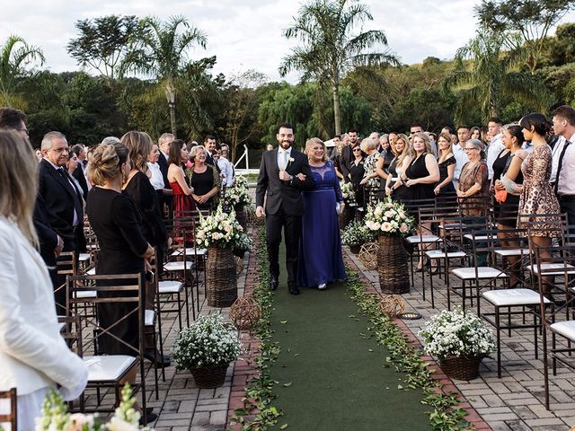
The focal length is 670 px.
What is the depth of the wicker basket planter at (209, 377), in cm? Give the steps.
Endpoints: (189, 371), (229, 366)
Real size ≈ 32.4 cm
Size in pixels = √((229 - 189)² + (371 - 366)²) = 40 px
Depth = focal length × real size / size in pixels = 670 × 32.4 / 40 = 542.7 cm
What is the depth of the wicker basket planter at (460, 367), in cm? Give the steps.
Endpoints: (439, 366), (479, 366)
Real size ≈ 32.3 cm
Size in pixels = 479 - 439 = 40 px
Depth = focal length × real size / size in pixels = 670 × 32.3 / 40 = 541.0 cm
